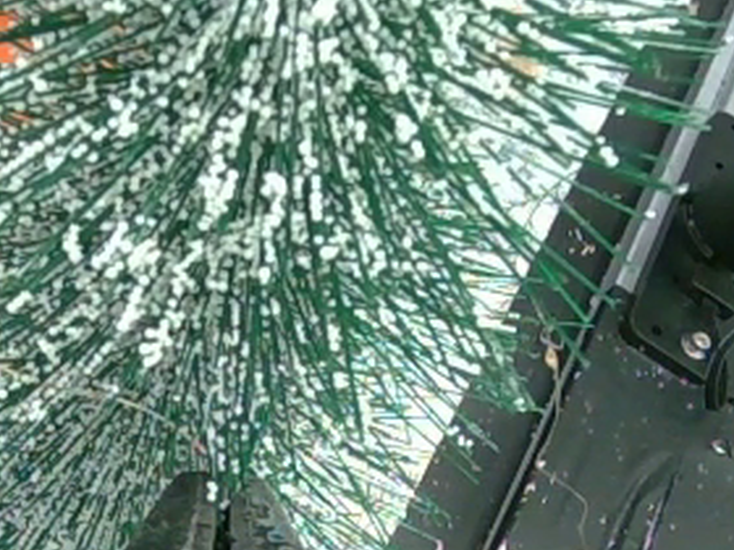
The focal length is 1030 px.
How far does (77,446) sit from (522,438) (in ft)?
1.191

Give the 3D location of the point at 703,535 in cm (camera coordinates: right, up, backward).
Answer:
(15.3, -12.0, -48.0)

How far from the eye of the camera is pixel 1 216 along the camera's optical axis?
4.94 inches

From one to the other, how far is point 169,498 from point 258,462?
17 millimetres

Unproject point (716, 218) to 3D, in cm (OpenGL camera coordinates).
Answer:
(17.8, 2.8, -55.8)

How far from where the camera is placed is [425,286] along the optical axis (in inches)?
5.46

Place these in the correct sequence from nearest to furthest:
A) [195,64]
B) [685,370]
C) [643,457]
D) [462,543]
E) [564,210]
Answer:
[195,64]
[462,543]
[643,457]
[685,370]
[564,210]

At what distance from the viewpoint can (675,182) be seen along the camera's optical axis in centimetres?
59.4

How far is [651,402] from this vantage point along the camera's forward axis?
51.4 centimetres

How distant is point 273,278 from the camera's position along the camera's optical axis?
0.417 feet

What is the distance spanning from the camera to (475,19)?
122 millimetres

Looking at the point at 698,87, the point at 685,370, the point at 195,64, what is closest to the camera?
the point at 195,64

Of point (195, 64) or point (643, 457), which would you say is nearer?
point (195, 64)

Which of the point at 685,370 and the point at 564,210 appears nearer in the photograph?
the point at 685,370

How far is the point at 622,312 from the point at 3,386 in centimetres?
44.0

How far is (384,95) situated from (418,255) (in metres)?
0.023

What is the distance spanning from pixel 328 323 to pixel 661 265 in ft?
1.477

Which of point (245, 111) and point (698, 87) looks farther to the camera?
point (698, 87)

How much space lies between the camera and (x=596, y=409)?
500mm

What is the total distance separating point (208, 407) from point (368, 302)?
1.01 inches

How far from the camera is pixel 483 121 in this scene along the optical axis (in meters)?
0.128

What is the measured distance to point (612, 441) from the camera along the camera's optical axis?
0.492 m

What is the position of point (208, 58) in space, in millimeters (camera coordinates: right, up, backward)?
(-18, 24, -114)
